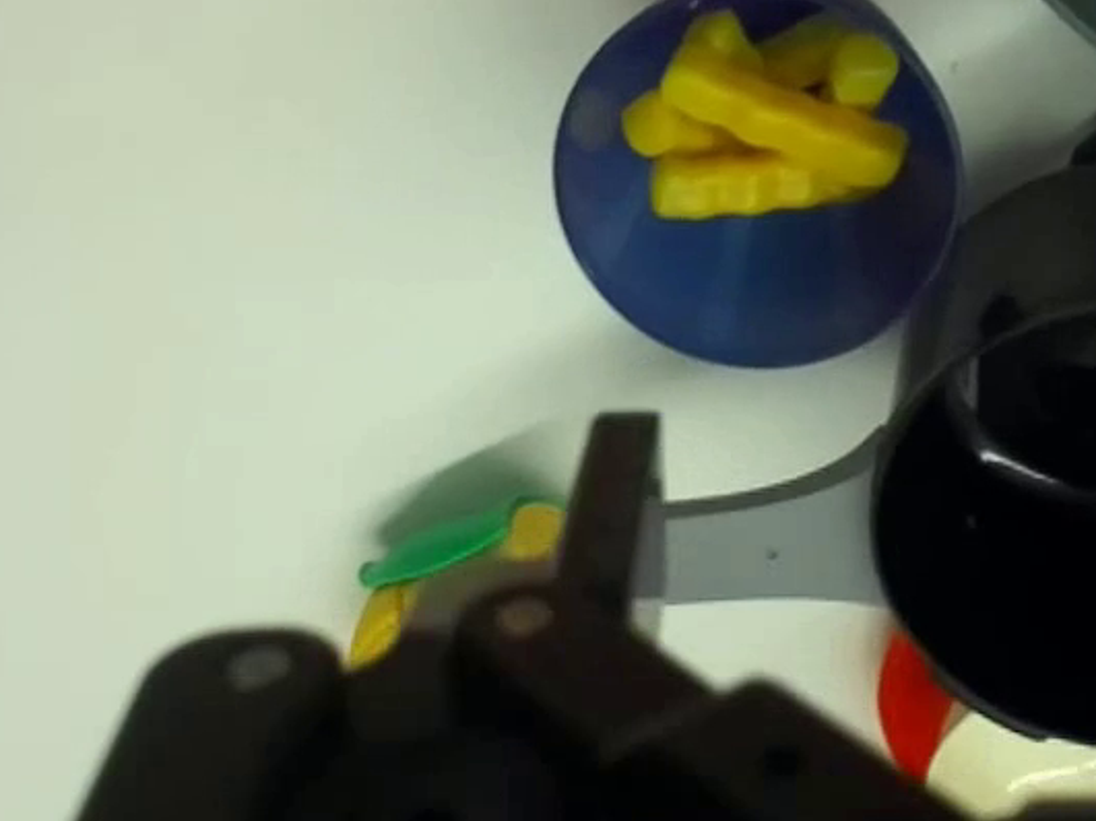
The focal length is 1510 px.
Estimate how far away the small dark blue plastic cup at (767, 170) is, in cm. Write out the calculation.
Physical size ≈ 8.7 cm
Edge pixels: (567, 235), (946, 113)
Size in the image = √((946 - 567)² + (235 - 113)²) = 398 px
Distance from the camera = focal length · physical size / size in the image = 1510 · 8.7 / 398 = 33.0 cm
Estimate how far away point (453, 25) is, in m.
0.36
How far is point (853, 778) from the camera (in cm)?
9.0
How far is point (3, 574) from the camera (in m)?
0.43
